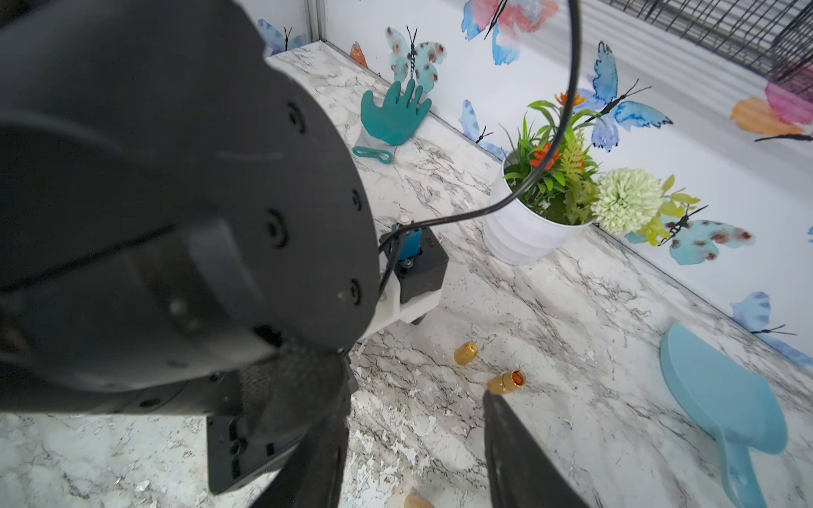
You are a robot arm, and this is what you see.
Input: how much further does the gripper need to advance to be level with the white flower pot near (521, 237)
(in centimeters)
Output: About 26.1 centimeters
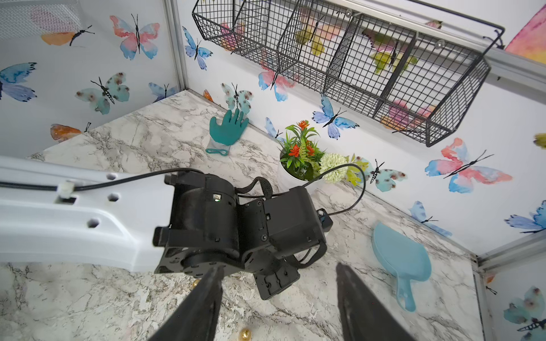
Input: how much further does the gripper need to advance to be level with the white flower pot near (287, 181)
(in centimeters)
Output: About 34.1 centimeters
